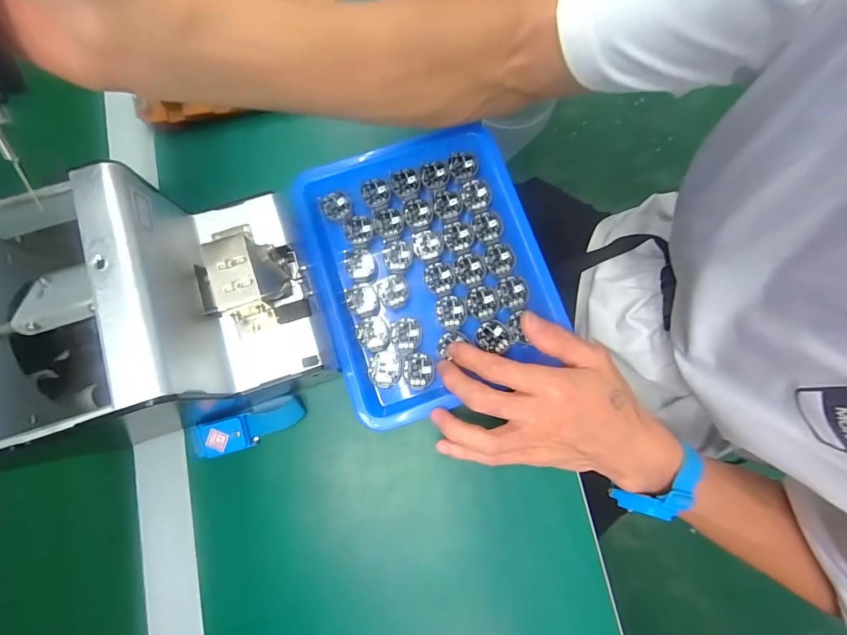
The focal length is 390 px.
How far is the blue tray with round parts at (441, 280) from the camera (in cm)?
31.6
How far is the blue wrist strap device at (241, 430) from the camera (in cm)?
29.6
